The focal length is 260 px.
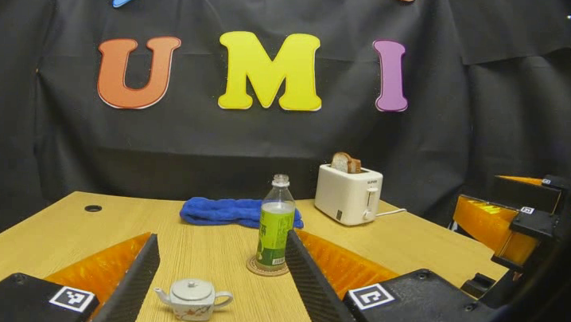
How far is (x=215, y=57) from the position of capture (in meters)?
0.73

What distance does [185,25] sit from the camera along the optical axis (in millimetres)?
703

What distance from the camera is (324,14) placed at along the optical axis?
0.77 meters

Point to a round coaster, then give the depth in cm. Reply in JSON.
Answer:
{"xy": [262, 271], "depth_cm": 42.5}

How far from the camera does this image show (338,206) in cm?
67.6

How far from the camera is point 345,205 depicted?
0.65 metres

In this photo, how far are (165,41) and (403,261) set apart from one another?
3.208 ft

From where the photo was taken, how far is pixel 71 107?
23.98 inches

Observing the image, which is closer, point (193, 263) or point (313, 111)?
point (193, 263)

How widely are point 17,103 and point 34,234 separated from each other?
0.56 metres

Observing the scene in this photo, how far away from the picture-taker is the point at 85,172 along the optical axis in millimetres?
675

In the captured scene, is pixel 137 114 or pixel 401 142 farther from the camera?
pixel 401 142

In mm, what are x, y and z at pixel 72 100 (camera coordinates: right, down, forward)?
(-705, -220, 610)

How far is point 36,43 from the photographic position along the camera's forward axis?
19.02 inches

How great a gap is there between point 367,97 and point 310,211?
454 millimetres

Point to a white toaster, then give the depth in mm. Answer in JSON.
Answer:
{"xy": [347, 192], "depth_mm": 640}

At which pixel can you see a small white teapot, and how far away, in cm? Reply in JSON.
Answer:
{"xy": [193, 299], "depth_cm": 24.8}

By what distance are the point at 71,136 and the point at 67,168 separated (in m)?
0.14

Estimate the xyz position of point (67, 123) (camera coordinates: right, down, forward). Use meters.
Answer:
(-0.725, -0.128, 0.618)

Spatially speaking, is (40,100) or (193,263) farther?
(40,100)

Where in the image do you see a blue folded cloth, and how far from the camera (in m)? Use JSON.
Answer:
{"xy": [224, 211], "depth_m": 0.640}

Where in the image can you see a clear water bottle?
(276, 225)
